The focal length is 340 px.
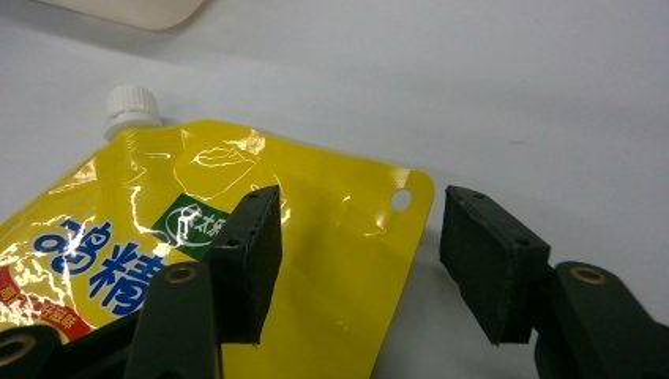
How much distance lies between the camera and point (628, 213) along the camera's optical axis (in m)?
0.116

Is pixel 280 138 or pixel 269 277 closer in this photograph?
pixel 269 277

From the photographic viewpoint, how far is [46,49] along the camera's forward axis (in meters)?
0.195

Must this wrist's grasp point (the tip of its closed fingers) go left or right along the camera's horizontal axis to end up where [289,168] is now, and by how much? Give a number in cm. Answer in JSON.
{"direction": "left", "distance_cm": 2.6}

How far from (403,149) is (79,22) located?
0.684ft

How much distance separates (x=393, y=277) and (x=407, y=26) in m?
0.126

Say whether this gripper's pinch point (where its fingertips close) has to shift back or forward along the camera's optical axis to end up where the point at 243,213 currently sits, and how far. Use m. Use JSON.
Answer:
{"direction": "back", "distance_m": 0.031}

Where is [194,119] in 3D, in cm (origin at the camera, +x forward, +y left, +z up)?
(15.7, 6.4, 3.2)

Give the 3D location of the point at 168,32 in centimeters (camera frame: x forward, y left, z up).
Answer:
(18.9, 9.2, 8.7)

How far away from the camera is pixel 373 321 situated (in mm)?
106

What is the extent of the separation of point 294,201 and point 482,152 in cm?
7.5

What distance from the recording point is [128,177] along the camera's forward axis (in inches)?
5.22

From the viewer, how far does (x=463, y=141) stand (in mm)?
136

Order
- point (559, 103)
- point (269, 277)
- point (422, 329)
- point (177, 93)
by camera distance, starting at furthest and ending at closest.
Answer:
point (177, 93)
point (559, 103)
point (422, 329)
point (269, 277)

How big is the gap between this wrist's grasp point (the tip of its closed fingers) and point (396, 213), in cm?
1.6

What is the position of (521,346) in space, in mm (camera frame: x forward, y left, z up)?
(97, -53, -45)

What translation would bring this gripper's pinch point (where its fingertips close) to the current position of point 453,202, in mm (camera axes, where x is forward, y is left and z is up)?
(-25, -22, 3)

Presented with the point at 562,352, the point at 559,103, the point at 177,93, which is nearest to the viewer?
the point at 562,352

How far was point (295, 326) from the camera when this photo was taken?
105 mm

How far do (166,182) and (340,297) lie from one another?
80 mm

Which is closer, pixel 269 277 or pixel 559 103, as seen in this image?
pixel 269 277

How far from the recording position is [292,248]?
0.108 metres

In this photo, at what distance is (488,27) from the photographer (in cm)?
16.4

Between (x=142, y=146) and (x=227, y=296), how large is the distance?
3.80 inches

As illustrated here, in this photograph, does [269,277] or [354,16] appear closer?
[269,277]

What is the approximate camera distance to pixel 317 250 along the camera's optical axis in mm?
113

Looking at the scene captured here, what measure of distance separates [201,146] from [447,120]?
0.334 ft
